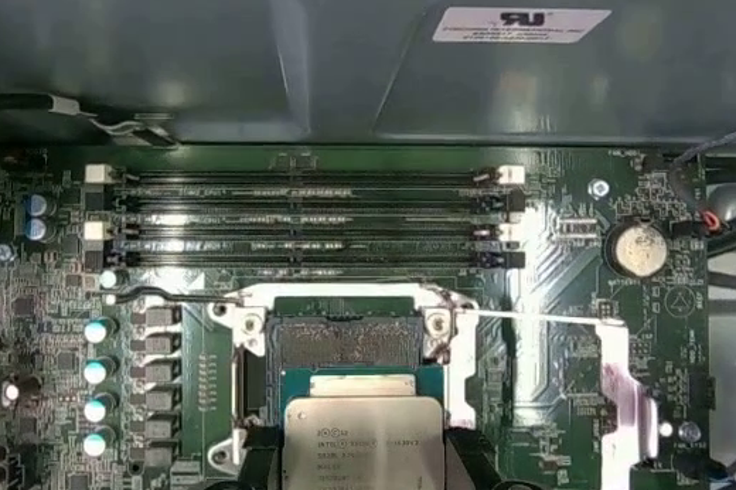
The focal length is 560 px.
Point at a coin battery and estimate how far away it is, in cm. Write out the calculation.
Pixel: (639, 248)
Edges: (606, 250), (668, 250)
Apparent size = 668 − 606 = 62 px
Real size ≈ 2.4 cm
Depth = focal length × real size ÷ apparent size = 560 × 2.4 ÷ 62 = 21.7 cm
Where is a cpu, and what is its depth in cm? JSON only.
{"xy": [363, 465], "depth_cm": 15.0}
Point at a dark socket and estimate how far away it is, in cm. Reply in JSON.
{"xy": [346, 337], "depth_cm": 21.2}
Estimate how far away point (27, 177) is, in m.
0.215
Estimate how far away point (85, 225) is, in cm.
19.7
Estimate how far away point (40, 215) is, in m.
0.208
